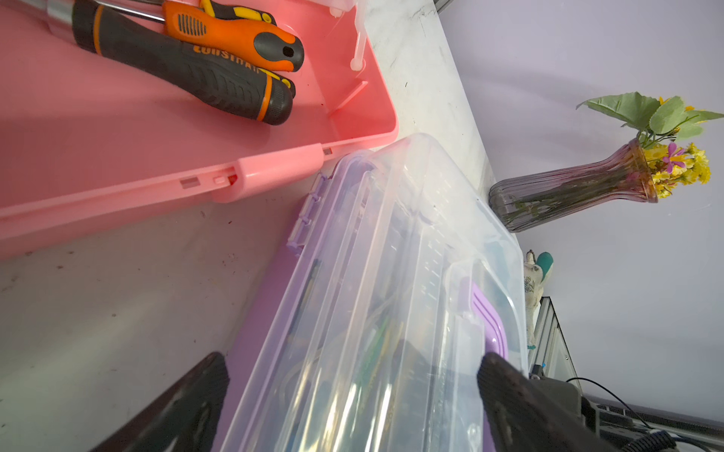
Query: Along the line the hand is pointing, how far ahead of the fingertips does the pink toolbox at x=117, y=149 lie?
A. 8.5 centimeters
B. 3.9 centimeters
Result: A.
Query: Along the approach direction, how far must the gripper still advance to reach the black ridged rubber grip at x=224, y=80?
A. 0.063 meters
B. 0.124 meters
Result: B.
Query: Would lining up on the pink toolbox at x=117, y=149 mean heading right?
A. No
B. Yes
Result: A.
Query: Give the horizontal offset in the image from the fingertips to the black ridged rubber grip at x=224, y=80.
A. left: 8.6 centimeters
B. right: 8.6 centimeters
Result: A.
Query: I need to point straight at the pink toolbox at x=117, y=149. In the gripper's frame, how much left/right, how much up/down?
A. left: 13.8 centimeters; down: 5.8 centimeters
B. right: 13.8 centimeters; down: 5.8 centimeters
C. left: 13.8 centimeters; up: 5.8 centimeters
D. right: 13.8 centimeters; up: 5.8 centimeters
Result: C.
